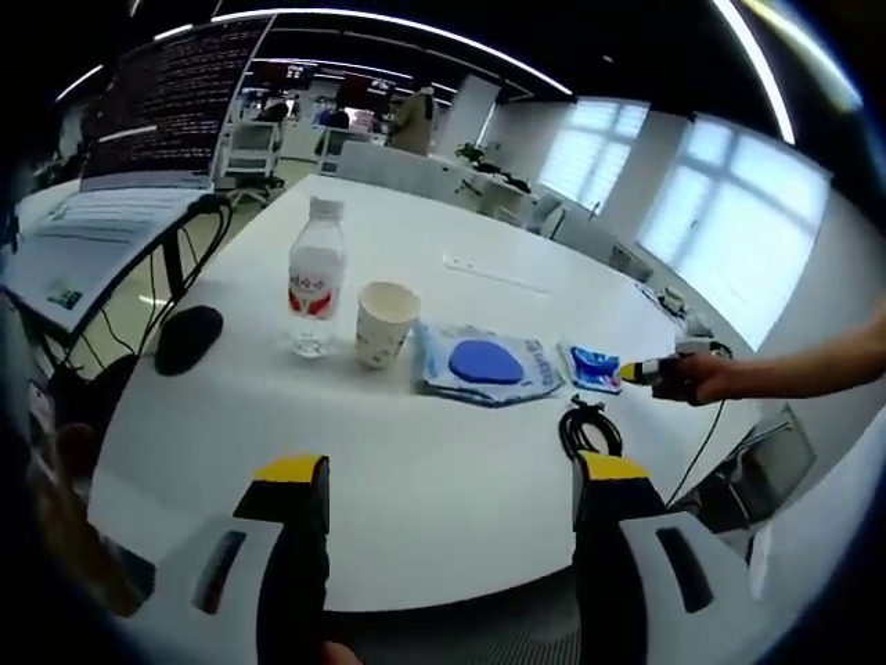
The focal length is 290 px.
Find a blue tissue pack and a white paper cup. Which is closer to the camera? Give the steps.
Blue tissue pack: at (475, 366), depth ~ 37.2 cm
White paper cup: at (389, 305), depth ~ 29.3 cm
Depths: 29.3 < 37.2
Closer to the camera: white paper cup
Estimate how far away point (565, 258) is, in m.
1.124
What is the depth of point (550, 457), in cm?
30.6
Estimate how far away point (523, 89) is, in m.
4.194
